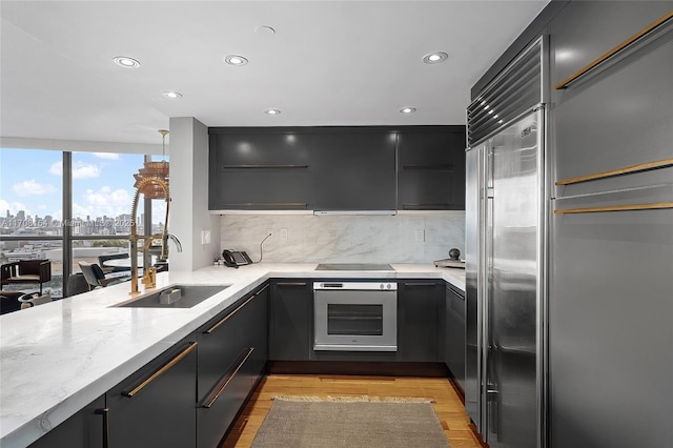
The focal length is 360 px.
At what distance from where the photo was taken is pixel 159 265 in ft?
14.2

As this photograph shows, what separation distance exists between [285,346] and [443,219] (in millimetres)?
2034

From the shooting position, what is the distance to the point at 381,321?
3137 mm

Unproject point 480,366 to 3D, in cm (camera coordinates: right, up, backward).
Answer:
(85, -84, -214)

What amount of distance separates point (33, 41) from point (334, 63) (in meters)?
1.84

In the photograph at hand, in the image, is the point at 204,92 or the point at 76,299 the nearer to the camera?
the point at 76,299

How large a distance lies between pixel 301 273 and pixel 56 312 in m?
1.81

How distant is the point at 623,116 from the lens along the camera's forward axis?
1.04 metres

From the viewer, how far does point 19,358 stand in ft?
3.64

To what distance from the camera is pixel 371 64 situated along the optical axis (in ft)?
6.94

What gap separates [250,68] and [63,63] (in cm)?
143

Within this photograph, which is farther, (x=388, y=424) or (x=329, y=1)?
(x=388, y=424)

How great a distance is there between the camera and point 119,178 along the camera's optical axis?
214 inches

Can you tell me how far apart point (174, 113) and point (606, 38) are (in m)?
2.96

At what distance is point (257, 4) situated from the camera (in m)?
1.54

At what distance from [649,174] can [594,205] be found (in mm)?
225

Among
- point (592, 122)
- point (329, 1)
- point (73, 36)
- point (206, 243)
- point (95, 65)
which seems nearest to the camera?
point (592, 122)

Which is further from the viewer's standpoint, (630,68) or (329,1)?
(329,1)

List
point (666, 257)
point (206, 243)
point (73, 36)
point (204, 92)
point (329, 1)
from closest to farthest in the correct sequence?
point (666, 257)
point (329, 1)
point (73, 36)
point (204, 92)
point (206, 243)

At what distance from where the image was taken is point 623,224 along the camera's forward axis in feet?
3.44

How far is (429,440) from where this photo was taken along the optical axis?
7.41 feet

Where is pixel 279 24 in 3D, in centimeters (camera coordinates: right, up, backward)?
(-27, 93, -169)

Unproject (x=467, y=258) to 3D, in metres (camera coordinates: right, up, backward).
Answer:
(0.86, -0.22, -2.36)
